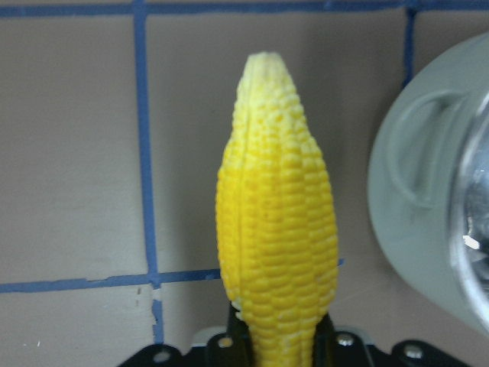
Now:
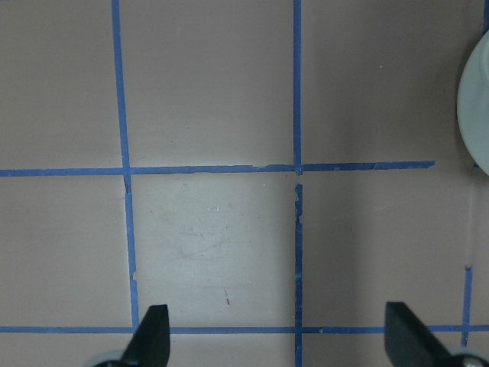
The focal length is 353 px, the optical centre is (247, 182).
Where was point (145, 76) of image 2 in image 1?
out of view
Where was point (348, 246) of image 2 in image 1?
out of view
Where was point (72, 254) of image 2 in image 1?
out of view
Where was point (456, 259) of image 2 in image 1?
out of view
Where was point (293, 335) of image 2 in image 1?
out of view
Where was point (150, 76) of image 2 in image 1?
out of view
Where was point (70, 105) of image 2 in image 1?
out of view
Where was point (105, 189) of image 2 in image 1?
out of view
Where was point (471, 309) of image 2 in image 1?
out of view
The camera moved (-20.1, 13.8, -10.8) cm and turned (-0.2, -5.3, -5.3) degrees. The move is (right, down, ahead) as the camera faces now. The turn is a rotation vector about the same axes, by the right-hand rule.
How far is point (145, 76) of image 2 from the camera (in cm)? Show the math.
In image 1: out of view, so can't triangulate
Depth by eye: about 47.6 cm
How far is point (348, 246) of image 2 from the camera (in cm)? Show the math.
In image 1: out of view, so can't triangulate
Depth by eye: about 49.9 cm
